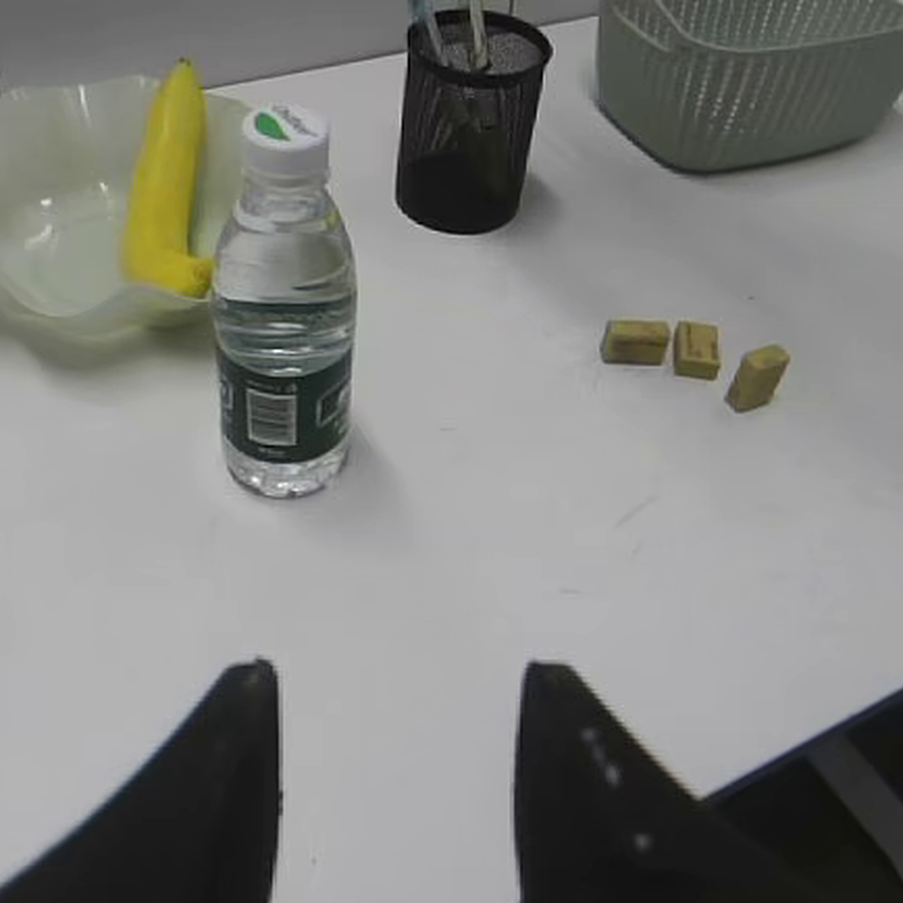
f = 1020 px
If I poke the banana on its right side, will it slide toward the centre of the photo? no
Turning the camera which way, left or right, would fail to move the bottle located at (284, 275) toward the centre of the frame? right
